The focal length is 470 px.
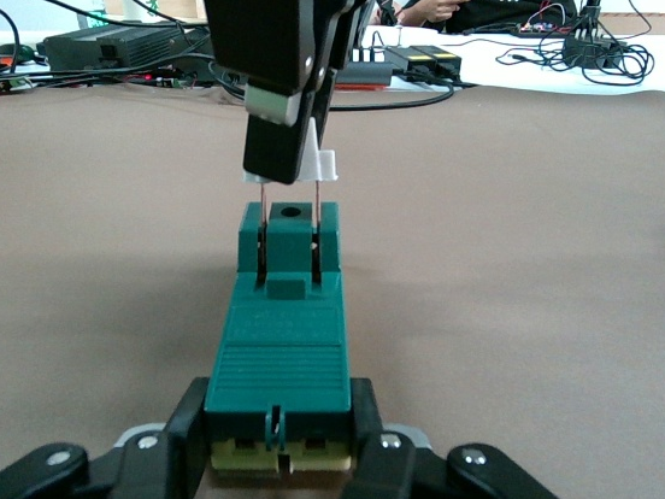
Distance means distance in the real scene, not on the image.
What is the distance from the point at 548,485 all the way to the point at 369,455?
72mm

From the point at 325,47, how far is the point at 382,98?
427mm

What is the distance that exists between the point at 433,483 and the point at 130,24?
0.853 metres

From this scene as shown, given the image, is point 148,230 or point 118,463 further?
point 148,230

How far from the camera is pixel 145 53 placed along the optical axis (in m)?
0.661

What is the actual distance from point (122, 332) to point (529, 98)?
54.4cm

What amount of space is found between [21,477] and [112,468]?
0.064ft

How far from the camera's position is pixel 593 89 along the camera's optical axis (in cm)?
62.5

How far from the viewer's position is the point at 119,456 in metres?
0.112

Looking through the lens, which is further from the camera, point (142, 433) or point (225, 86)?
point (225, 86)

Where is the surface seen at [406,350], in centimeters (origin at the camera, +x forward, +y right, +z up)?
(19.7, 3.1, -4.2)

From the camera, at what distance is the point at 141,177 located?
0.348 meters

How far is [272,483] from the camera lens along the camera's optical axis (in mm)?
144

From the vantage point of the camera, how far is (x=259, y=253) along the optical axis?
7.43 inches

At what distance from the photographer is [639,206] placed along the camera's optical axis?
319 mm

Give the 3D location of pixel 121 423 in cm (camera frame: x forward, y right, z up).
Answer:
(16.2, -7.5, -6.2)

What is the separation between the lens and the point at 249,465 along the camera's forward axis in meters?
0.141

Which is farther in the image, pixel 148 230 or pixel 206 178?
pixel 206 178

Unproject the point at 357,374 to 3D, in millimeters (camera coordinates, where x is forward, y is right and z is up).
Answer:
(185, 10, -49)

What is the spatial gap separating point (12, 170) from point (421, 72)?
0.517m

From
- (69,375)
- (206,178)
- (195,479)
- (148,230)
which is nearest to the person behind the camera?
(195,479)

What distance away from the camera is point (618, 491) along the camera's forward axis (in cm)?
14.5

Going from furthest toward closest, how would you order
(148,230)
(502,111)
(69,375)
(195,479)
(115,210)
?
(502,111), (115,210), (148,230), (69,375), (195,479)
